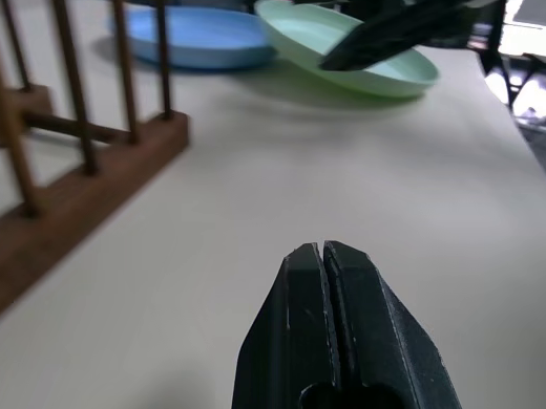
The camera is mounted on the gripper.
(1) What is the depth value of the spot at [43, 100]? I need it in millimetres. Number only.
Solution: 285
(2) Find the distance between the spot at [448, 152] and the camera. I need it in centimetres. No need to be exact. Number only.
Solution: 31
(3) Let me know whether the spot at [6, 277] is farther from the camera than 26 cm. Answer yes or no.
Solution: no
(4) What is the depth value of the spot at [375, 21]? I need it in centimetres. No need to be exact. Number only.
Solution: 24
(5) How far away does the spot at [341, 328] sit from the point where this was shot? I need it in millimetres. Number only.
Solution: 67
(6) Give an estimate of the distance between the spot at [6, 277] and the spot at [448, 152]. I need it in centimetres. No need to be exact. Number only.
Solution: 29
